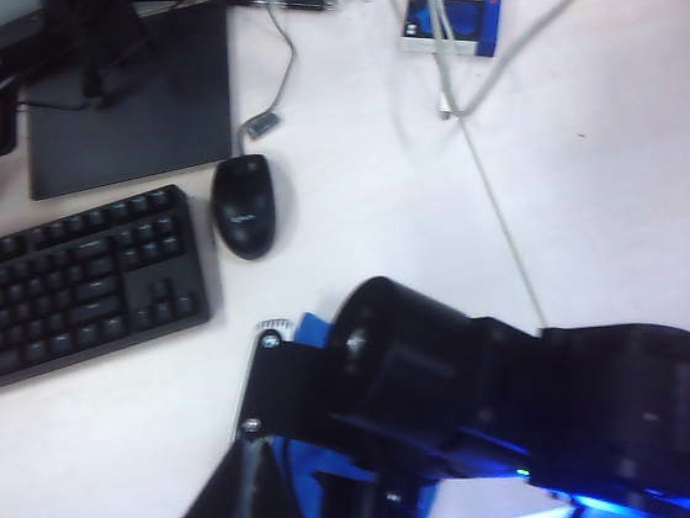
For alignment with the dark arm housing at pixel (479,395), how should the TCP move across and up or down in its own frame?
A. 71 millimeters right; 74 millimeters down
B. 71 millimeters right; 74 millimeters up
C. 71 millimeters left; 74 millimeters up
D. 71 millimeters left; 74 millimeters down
A
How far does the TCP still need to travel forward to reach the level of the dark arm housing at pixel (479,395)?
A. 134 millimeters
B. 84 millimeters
B
